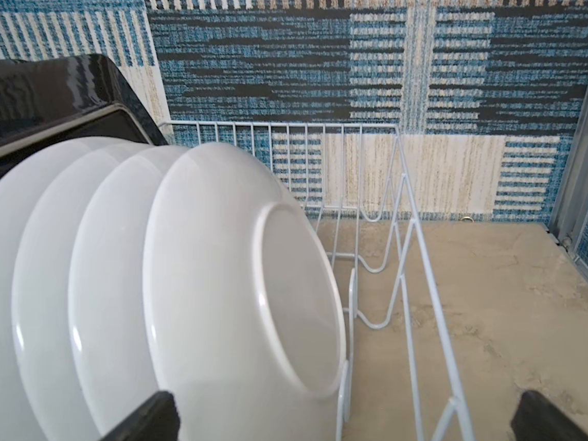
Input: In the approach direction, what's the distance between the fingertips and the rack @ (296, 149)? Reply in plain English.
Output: Along where the gripper points, the separation between its tips and the rack @ (296, 149) is 42.9 centimetres.
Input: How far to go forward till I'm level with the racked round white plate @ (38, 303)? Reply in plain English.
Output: The gripper's remaining advance to be level with the racked round white plate @ (38, 303) is 4.1 centimetres.
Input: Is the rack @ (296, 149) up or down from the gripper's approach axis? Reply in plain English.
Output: In the gripper frame, the vertical direction toward the rack @ (296, 149) is down.
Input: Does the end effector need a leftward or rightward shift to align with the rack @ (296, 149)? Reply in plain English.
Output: With the gripper as reference, the rack @ (296, 149) sits to the left.
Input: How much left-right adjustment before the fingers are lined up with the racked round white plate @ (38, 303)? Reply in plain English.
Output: To be in line with the racked round white plate @ (38, 303), the fingertips should slide 11.8 centimetres to the left.
